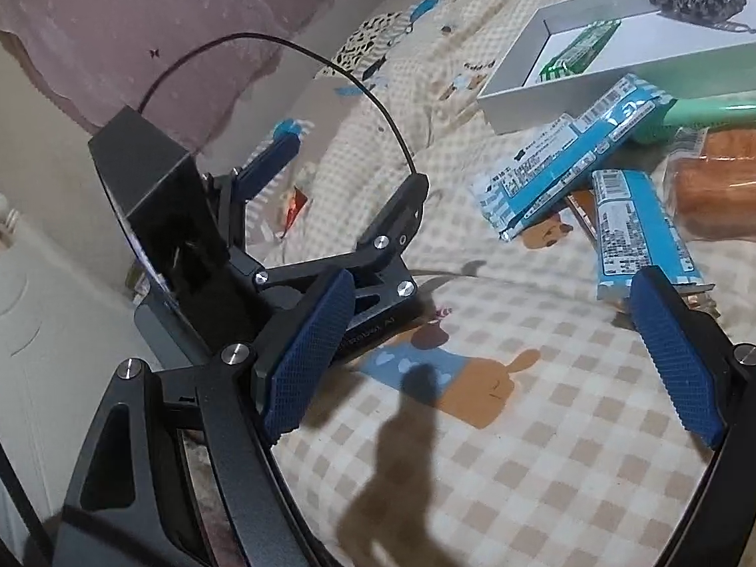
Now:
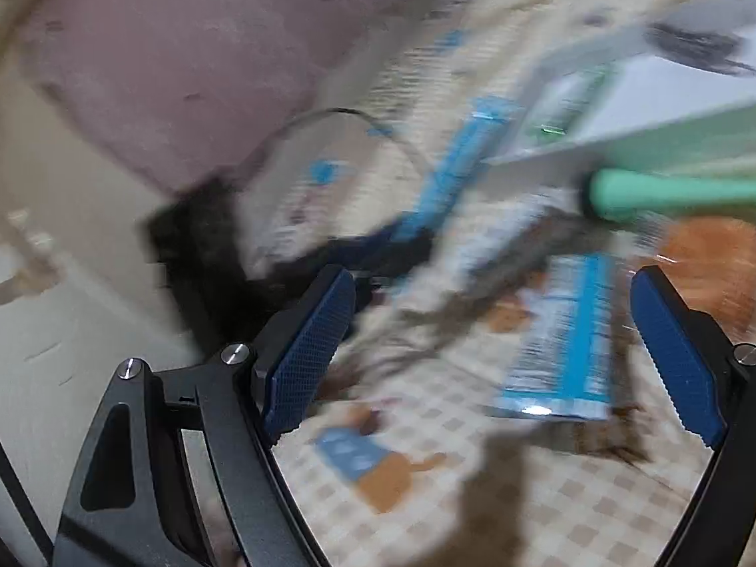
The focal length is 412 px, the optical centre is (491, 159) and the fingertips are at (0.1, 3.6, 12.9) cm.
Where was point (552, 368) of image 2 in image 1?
[639, 253]
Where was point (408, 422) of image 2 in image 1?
[476, 328]
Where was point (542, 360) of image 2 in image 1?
[629, 248]
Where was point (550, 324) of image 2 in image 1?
[621, 219]
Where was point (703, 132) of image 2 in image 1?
[712, 69]
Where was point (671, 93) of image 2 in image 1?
[677, 42]
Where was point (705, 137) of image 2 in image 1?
[713, 73]
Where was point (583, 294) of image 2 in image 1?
[639, 196]
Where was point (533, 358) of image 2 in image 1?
[620, 246]
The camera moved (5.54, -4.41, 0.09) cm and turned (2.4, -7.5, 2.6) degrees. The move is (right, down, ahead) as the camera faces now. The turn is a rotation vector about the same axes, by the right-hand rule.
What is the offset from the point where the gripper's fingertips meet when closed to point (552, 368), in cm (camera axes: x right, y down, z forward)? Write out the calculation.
Same point in image 1: (639, 253)
Lens distortion: significant, but it mostly cancels in the depth
Without the rotation = (639, 253) rotated by (-2.4, 7.5, -2.6) degrees = (710, 269)
Parallax in x = 710 - 552 = 158 px
Pixels from centre = 710 - 491 = 219 px
Depth = (focal length * move right - pixels from centre * move ahead) / parallax = (412 * 5.54 - 219 * 0.09) / 158 = (2282.48 - 19.71) / 158 = 2262.77 / 158 = 14.3 cm
Right of the camera ≈ 2.3 cm
Down from the camera ≈ 8.0 cm
From the fingertips = (right, down, depth) - fingertips = (2.3, 8.0, 14.3) - (0.1, 3.6, 12.9) = (2.2, 4.4, 1.4) cm
Between the fingers? no
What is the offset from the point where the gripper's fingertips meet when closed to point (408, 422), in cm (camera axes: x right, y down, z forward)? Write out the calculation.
Same point in image 1: (476, 328)
Lens distortion: too large to triangulate
Estimated depth ≈ 15.8 cm
Right of the camera ≈ -3.8 cm
Down from the camera ≈ 12.1 cm
From the fingertips = (right, down, depth) - fingertips = (-3.8, 12.1, 15.8) - (0.1, 3.6, 12.9) = (-3.9, 8.5, 2.9) cm
Between the fingers? no
